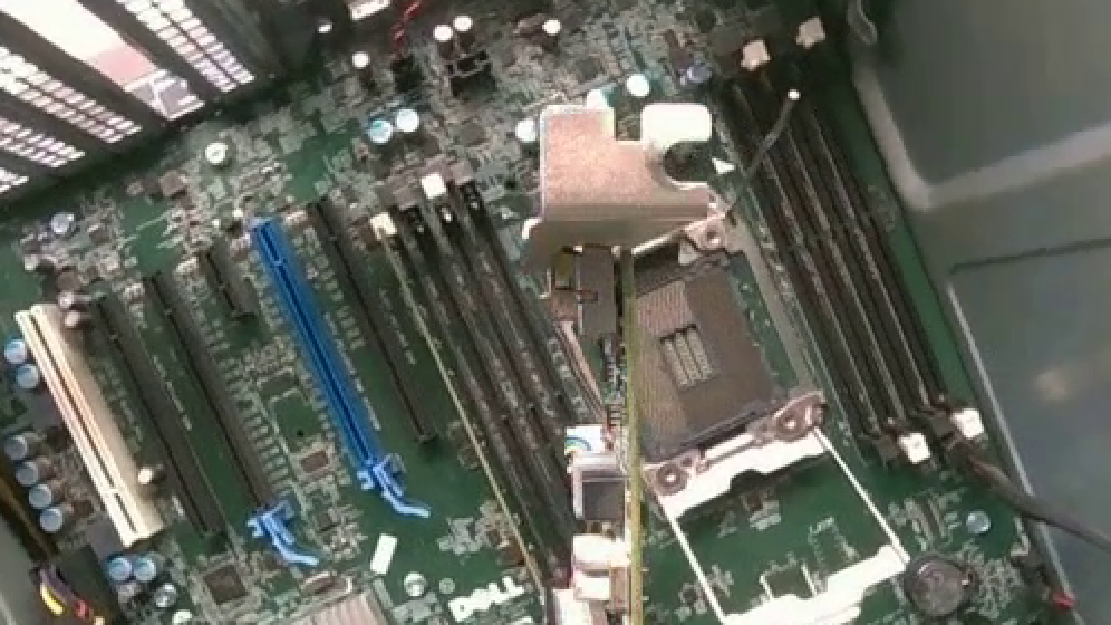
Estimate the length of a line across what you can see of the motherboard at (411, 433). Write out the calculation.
Physical size: about 30.5 cm
Opposite edges: (107, 574), (899, 209)
Size in pixels = sqrt((899 - 107)^2 + (574 - 209)^2) = 872 px
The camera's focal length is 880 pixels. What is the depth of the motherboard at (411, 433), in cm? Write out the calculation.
Depth = focal length * physical size / size in pixels = 880 * 30.5 / 872 = 30.8 cm
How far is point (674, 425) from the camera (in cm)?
30.9
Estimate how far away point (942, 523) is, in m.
0.318
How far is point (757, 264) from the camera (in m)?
0.309
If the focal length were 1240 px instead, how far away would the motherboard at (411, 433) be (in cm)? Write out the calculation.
Depth = focal length * physical size / size in pixels = 1240 * 30.5 / 872 = 43.4 cm
